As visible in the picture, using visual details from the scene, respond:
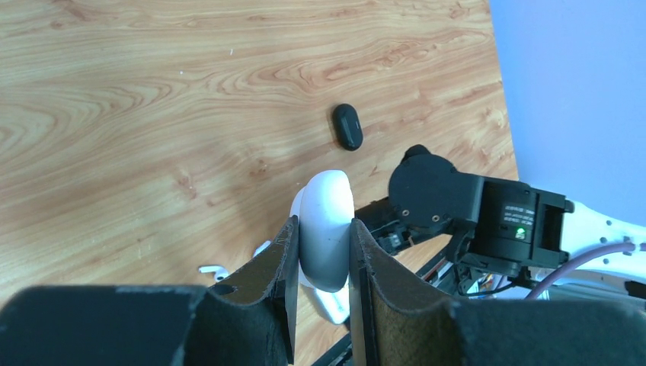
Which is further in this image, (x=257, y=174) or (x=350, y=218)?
(x=257, y=174)

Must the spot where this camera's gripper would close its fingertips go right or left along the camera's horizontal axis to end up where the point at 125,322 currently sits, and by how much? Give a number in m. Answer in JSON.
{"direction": "left", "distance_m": 0.018}

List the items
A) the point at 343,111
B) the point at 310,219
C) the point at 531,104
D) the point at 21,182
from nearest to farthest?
the point at 310,219
the point at 21,182
the point at 343,111
the point at 531,104

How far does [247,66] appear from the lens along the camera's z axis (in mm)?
387

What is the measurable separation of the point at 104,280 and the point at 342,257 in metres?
0.277

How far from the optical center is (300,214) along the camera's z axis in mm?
138

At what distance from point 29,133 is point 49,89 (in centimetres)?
4.0

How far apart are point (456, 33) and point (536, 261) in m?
0.559

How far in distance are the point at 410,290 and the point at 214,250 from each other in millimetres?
324

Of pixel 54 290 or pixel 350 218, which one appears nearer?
pixel 54 290

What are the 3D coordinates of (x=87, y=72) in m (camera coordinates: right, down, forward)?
(-0.216, -0.101, 0.292)

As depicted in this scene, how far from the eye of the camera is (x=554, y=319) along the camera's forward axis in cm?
3.3

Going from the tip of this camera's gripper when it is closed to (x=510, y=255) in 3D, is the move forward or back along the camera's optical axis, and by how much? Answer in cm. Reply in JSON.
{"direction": "forward", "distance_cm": 12.7}

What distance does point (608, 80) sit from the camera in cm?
68.5

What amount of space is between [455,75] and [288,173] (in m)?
0.448

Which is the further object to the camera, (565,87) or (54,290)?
(565,87)

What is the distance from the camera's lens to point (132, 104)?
31.3 centimetres

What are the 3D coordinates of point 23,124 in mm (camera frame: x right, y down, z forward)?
(-249, -50, 265)

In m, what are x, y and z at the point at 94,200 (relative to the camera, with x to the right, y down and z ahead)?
(-0.212, 0.013, 0.295)

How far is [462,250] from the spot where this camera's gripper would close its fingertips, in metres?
0.189

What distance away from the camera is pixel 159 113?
0.328 m

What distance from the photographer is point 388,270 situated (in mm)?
92

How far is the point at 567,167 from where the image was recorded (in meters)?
0.802

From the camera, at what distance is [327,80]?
1.516 ft

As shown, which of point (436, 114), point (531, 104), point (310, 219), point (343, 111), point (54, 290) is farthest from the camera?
point (531, 104)

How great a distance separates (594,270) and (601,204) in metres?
0.657

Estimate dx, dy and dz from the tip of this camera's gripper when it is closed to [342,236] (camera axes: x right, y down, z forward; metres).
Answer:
(0.007, 0.003, -0.018)
